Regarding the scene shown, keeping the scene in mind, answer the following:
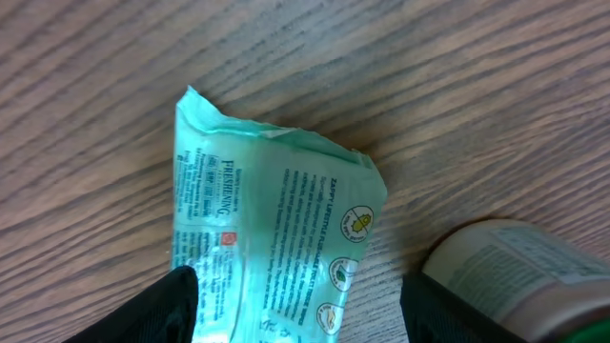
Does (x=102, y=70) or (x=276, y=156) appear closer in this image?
(x=276, y=156)

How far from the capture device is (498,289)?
91mm

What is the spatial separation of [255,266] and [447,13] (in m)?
0.118

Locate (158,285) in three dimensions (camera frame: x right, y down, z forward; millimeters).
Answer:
(-36, 29, 77)

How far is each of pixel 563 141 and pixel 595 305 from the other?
0.076 meters

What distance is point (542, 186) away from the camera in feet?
0.424

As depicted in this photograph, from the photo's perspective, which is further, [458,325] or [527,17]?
[527,17]

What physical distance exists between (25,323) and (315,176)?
0.517ft

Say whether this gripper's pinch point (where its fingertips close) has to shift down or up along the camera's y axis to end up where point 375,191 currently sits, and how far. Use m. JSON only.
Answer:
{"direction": "up", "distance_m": 0.028}

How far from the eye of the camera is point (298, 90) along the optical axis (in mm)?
122

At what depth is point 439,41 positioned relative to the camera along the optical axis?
4.65 inches

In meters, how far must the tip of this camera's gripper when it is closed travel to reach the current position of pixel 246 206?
0.031

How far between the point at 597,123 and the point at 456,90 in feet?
0.196

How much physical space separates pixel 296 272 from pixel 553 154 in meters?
0.115

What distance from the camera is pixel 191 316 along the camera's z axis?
9.0cm

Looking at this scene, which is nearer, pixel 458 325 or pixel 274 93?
pixel 458 325

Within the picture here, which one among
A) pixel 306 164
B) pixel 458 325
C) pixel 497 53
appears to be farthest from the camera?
pixel 497 53

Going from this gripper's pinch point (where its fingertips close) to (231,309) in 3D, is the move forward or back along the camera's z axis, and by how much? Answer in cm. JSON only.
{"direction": "forward", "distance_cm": 2.2}

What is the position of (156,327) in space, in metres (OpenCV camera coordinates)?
(-0.033, 0.036, 0.070)

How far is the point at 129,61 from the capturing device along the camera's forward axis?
12.0 centimetres

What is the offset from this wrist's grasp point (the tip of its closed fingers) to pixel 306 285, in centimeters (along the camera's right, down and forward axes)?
(0.2, 0.6, 1.6)

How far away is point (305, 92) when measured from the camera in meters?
0.122

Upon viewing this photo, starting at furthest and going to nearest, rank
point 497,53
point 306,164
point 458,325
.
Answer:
point 497,53, point 306,164, point 458,325

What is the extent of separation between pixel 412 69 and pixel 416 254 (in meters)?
0.079

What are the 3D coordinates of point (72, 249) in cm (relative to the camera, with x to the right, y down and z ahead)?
(-10.2, 3.5, 13.6)

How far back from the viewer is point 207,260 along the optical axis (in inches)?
4.27

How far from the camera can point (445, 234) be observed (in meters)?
0.134
